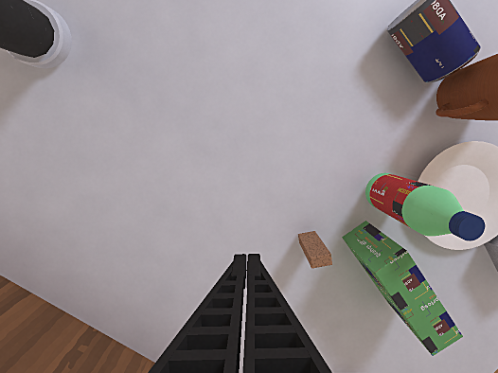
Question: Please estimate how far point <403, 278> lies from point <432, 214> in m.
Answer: 0.104

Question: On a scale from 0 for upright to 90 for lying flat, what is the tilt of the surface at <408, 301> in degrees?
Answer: 90

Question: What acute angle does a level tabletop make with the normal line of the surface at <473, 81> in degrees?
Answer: 4

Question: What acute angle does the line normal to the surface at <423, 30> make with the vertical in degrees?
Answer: 43

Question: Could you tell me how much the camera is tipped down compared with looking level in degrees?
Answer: 77

